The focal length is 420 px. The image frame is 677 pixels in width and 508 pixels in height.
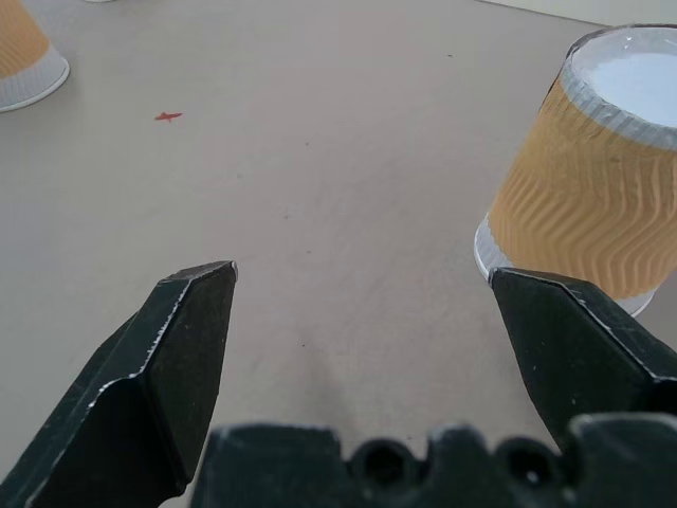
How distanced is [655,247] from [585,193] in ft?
0.09

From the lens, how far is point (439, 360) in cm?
15.4

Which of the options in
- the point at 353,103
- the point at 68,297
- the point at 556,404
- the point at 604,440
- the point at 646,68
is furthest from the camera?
the point at 353,103

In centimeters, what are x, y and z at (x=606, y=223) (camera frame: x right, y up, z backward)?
(8.2, 0.7, -12.6)

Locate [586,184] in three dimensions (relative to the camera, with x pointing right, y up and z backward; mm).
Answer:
(75, 19, -123)

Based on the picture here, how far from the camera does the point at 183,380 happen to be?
0.221ft

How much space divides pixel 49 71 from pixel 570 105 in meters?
0.32

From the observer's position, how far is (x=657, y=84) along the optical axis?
0.11m

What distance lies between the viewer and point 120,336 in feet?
0.21

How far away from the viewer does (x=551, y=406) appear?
7.8 centimetres

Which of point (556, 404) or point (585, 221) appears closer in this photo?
point (556, 404)

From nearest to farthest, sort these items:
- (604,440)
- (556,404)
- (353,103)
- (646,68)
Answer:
1. (604,440)
2. (556,404)
3. (646,68)
4. (353,103)

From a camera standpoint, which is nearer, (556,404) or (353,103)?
(556,404)

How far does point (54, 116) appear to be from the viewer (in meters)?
0.27

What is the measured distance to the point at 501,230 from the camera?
162 millimetres

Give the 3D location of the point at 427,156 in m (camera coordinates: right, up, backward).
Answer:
(0.050, 0.049, -0.224)

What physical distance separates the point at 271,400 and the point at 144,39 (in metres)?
0.30

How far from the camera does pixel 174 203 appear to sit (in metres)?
0.21

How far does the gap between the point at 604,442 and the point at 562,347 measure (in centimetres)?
2.7

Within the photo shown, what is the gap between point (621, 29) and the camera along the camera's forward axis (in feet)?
0.42

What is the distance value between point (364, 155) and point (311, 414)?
138 mm

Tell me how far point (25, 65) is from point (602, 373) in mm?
346

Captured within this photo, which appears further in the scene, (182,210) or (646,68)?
(182,210)
